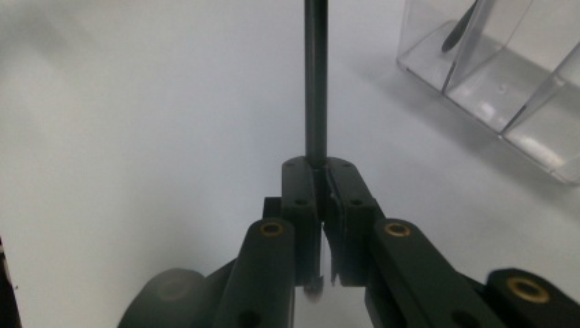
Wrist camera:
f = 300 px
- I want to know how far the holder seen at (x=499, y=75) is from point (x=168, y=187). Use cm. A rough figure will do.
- 20 centimeters.
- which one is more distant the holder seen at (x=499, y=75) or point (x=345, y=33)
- Point (x=345, y=33).
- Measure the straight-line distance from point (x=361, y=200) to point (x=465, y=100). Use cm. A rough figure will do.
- 14 centimeters.
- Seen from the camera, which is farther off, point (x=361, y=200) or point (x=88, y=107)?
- Point (x=88, y=107).
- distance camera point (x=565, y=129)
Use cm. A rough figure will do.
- 16 centimeters.
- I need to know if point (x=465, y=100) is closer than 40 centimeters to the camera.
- Yes.
